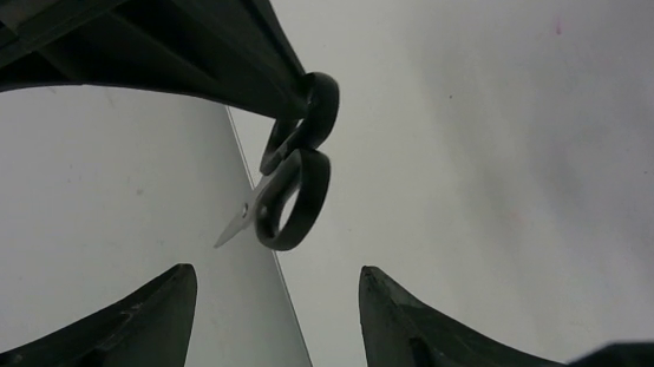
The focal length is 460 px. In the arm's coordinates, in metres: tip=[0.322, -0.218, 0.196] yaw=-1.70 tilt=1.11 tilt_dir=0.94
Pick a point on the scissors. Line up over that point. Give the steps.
Scissors: pixel (294, 169)
Where the gripper would land: (608, 176)
Gap right in the image ≈ -0.011 m
Gap up in the image ≈ 0.031 m
Image right, in the arm's axes = (cos(yaw), sin(yaw)) = (cos(-1.70), sin(-1.70)) = (-0.129, -0.992)
Image up, in the arm's axes = (-sin(yaw), cos(yaw)) = (0.992, -0.129)
Move = gap right * image right + gap up * image up = -0.011 * (-0.129, -0.992) + 0.031 * (0.992, -0.129) = (0.032, 0.007) m
New position = tip + move = (0.322, -0.218) + (0.032, 0.007) = (0.354, -0.211) m
Length of the move = sqrt(0.032^2 + 0.007^2) = 0.033 m
Lined up to begin with (within 0.02 m)? 0.033 >= 0.02, so no
